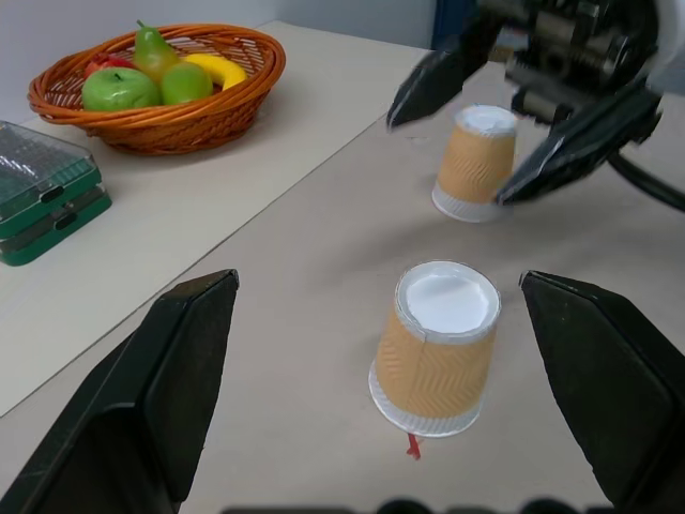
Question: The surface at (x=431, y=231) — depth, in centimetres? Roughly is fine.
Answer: 36

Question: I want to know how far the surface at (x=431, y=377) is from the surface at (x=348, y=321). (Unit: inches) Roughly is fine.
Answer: 4

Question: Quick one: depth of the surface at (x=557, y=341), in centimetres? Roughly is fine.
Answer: 9

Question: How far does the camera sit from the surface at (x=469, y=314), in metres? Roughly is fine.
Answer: 0.20

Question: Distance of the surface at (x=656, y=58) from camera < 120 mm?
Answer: No.

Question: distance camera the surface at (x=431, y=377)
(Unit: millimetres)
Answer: 208

